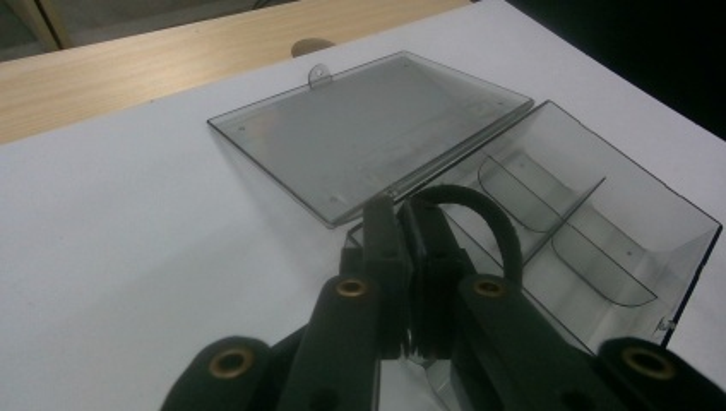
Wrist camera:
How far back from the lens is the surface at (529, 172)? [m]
Roughly 0.263 meters.
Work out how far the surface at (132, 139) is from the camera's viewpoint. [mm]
Roughly 213 millimeters.
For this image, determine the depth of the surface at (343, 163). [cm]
Roughly 19.7 centimeters.
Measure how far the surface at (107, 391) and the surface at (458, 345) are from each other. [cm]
Roughly 14.4 centimeters.
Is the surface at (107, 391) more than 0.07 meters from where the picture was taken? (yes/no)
Yes.
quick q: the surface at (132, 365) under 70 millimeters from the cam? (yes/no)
No.
